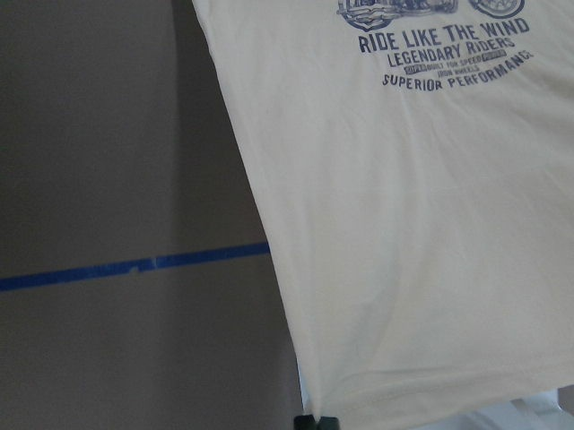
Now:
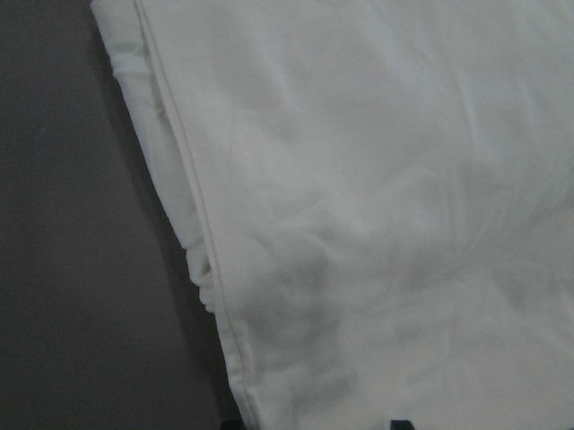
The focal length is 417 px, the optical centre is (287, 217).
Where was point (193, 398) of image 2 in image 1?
[168, 81]
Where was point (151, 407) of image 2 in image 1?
[147, 83]
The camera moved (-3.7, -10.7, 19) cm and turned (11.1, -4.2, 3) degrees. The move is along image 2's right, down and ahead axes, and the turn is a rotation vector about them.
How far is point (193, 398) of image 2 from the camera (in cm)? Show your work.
In image 1: (168, 81)
Lens distortion: small
Without the rotation = (168, 81) rotated by (-11.1, 4.2, -3) degrees = (200, 173)
Parallax in y = 173 - 398 = -225 px
Pixels from centre = 173 - 217 = -44 px
Depth = (focal length * move down - pixels from centre * move ahead) / parallax = (417 * (-10.7) - (-44) * 19) / (-225) = (-4461.9 - (-836)) / (-225) = -3625.9 / (-225) = 16.1 cm
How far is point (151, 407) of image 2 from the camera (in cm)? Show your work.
In image 1: (147, 83)
Lens distortion: small
Without the rotation = (147, 83) rotated by (-11.1, 4.2, -3) degrees = (181, 176)
Parallax in y = 176 - 407 = -231 px
Pixels from centre = 176 - 217 = -41 px
Depth = (focal length * move down - pixels from centre * move ahead) / parallax = (417 * (-10.7) - (-41) * 19) / (-231) = (-4461.9 - (-779)) / (-231) = -3682.9 / (-231) = 15.9 cm
